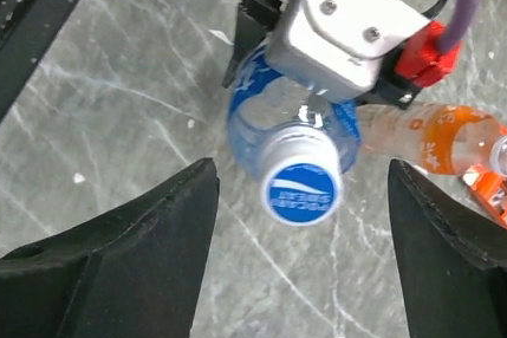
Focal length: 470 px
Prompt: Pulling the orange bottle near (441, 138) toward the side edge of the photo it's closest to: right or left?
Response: right

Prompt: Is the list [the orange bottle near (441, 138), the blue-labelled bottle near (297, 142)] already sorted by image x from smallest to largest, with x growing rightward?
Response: no

